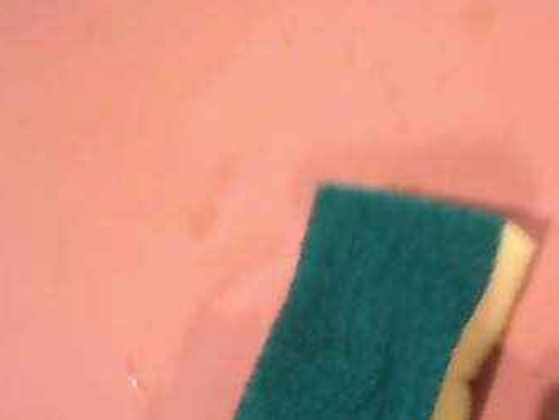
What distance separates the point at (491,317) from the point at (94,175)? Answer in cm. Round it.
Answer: Approx. 23 centimeters
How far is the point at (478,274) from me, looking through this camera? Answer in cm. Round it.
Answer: Approx. 21 centimeters
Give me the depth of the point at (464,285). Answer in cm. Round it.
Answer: Approx. 21 centimeters
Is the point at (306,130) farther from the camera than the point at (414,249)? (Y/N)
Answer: Y
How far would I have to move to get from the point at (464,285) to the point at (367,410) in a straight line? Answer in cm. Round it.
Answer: Approx. 5 centimeters
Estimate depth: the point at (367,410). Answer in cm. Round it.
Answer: Approx. 21 centimeters
